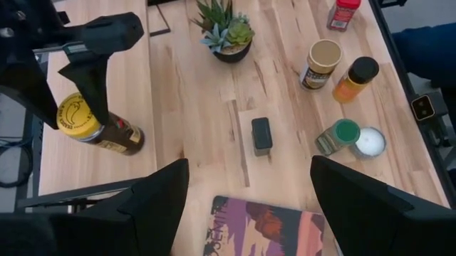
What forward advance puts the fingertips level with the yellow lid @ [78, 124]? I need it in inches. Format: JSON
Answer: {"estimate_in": 5.0}
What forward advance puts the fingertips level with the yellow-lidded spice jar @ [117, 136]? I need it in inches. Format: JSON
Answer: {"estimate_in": 7.0}
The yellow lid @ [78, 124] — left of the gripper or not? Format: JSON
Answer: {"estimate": true}
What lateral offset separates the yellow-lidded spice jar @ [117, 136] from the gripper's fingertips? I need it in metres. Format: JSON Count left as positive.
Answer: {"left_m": 0.154}
